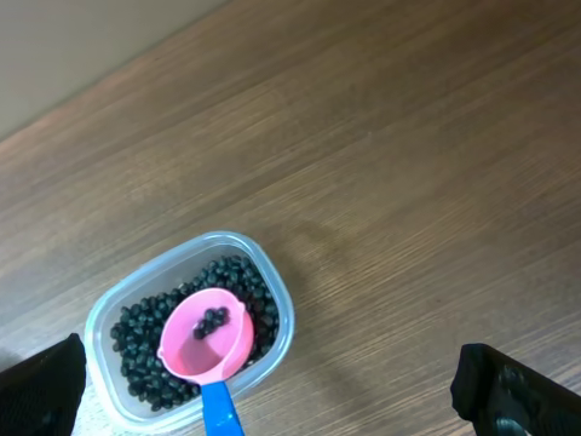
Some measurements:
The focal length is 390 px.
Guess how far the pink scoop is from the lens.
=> 32.1 centimeters
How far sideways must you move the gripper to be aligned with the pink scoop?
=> 5.9 centimeters left
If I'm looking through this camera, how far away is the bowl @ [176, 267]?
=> 32.3 centimeters
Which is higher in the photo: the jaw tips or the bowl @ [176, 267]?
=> the bowl @ [176, 267]
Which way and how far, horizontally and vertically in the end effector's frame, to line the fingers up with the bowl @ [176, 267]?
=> 8.3 centimeters left, 10.0 centimeters down
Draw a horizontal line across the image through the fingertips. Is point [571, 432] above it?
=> no
